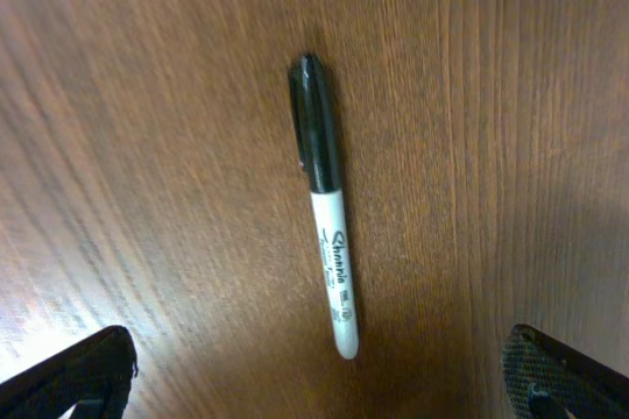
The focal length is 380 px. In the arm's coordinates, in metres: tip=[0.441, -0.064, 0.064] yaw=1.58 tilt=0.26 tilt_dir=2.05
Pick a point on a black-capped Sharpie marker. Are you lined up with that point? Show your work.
Black-capped Sharpie marker: pixel (311, 103)
Spot straight below the gripper: (281, 232)
Error right in the picture ~ 0.012 m
Error up in the picture ~ 0.055 m
Picture right, in the arm's axes = (cos(yaw), sin(yaw)) = (cos(1.58), sin(1.58)) = (-0.009, 1.000)
Picture up, in the arm's axes = (-sin(yaw), cos(yaw)) = (-1.000, -0.009)
Move = error right * picture right + error up * picture up = 0.012 * (-0.009, 1.000) + 0.055 * (-1.000, -0.009) = (-0.055, 0.012) m
Goal = tip + move = (0.441, -0.064) + (-0.055, 0.012) = (0.386, -0.052) m
Distance to move = sqrt((-0.055)**2 + 0.012**2) = 0.056 m
Lined up (within 0.02 m)? 0.056 >= 0.02, so no
